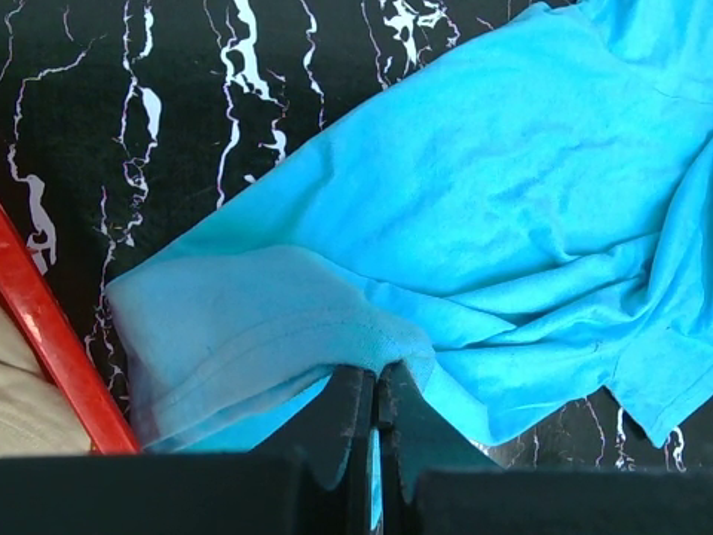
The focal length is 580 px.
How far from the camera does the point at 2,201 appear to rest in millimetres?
294

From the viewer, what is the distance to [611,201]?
1.344 feet

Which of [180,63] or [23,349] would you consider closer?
[23,349]

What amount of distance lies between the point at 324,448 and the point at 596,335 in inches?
13.54

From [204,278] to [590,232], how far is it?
0.271 metres

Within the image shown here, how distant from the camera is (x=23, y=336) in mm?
279

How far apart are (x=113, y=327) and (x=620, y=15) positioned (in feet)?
1.280

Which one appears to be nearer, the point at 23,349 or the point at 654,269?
the point at 23,349

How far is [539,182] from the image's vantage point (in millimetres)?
389

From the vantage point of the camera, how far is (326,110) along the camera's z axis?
1.135 feet

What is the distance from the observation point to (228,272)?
10.48 inches

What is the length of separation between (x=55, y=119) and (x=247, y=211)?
105 mm

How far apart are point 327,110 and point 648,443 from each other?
34.1cm

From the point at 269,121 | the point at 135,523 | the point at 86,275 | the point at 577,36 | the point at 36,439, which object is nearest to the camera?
the point at 135,523

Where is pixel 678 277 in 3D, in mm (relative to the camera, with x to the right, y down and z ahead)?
(233, 7, 407)

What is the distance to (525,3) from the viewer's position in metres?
0.389

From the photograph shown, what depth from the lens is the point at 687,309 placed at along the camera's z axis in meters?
0.413

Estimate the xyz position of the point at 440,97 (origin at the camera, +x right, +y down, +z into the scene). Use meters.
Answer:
(0.052, -0.106, 0.362)

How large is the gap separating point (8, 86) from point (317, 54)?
0.527ft

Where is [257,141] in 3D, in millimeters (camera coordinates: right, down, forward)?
(-56, -71, 333)

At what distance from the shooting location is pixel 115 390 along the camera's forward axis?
0.311 metres

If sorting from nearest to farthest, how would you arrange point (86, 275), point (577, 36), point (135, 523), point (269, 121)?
point (135, 523), point (86, 275), point (269, 121), point (577, 36)
